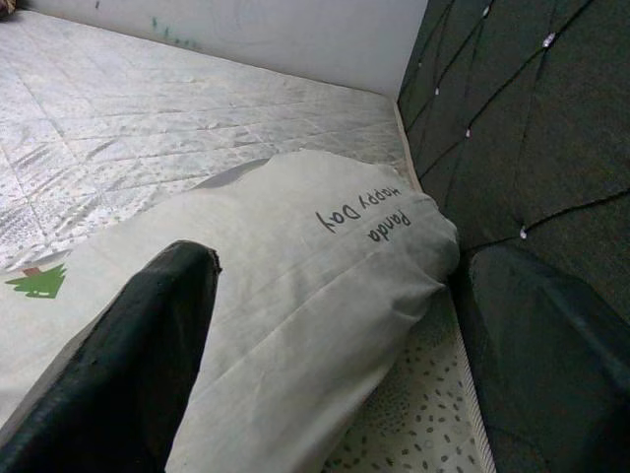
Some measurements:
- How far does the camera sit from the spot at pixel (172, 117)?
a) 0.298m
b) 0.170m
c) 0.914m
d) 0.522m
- c
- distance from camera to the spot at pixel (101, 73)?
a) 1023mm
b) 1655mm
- a
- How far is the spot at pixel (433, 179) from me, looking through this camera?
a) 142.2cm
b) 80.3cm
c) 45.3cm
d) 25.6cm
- b
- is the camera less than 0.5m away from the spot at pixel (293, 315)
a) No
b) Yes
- b
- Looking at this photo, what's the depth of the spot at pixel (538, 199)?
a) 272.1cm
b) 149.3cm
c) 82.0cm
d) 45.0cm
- d
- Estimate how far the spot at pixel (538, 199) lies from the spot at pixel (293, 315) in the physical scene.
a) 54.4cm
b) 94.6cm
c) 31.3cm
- c
